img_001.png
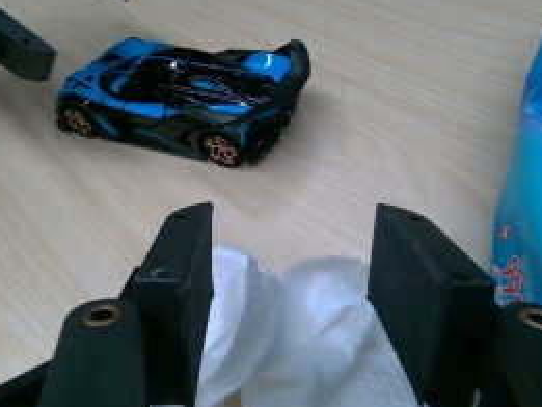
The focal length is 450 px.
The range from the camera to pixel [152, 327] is 7.4cm.
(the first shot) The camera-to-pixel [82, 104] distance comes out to 23.6cm.
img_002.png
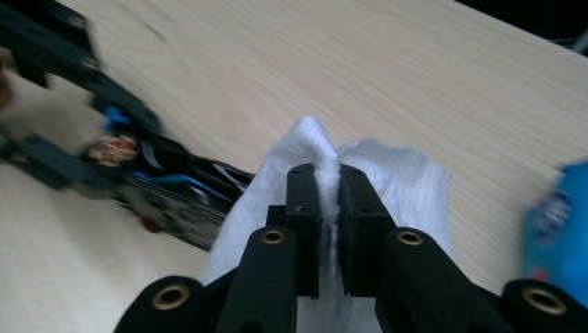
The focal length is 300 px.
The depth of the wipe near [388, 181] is 13.1cm.
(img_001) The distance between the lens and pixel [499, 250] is 15.8cm.
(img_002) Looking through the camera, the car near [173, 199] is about 13.3cm away.
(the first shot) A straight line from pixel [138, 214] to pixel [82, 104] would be 7.4cm long.
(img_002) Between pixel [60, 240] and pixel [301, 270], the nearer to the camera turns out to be pixel [301, 270].
